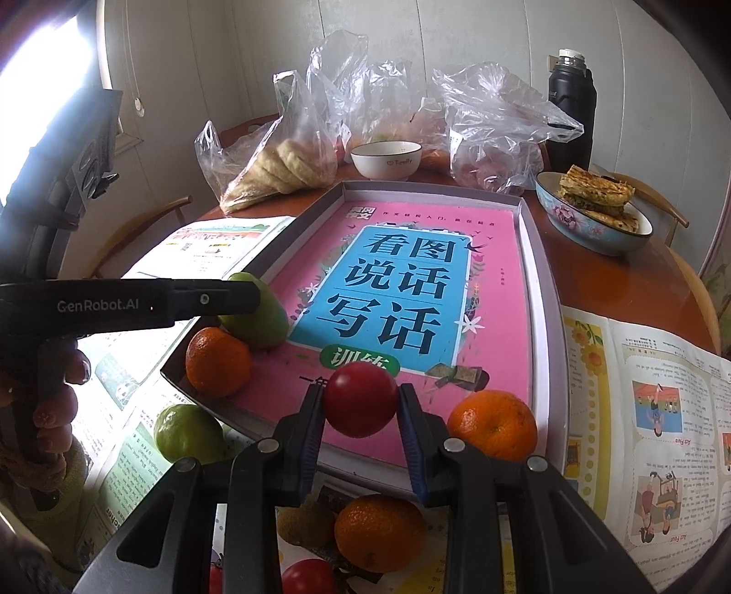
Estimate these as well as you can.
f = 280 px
How far off is the white bowl at (x=386, y=159) from whoever took this picture? [inches] Digits only.

14.0

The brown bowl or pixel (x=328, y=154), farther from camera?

not in the image

Is the gap between the camera and the kiwi smaller than 8 inches? Yes or no?

yes

red tomato visible? Yes or no?

yes

Estimate, in the real 3D scene, the distance from pixel (x=288, y=211) to pixel (x=466, y=421). [inches] Digits only.

14.7

Any green apple in view? Yes or no?

yes

